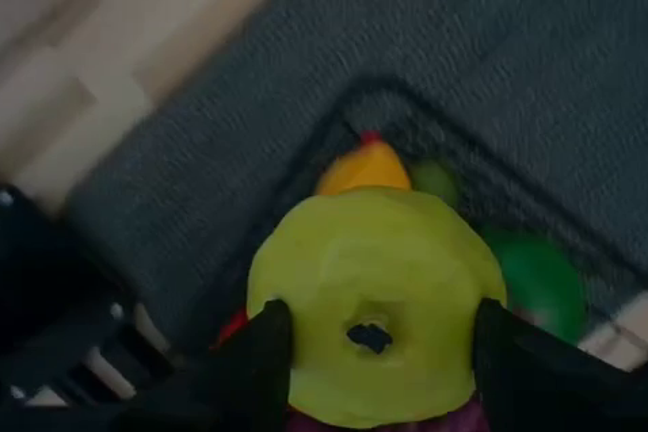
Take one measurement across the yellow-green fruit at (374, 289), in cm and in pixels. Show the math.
Actual span ≈ 5.9 cm
Opposite edges: (360, 188), (394, 421)
Span in pixels = √((394 − 360)² + (421 − 188)²) = 235 px
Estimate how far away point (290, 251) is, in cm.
10.8
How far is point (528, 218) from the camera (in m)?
0.337
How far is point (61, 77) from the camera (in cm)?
29.8
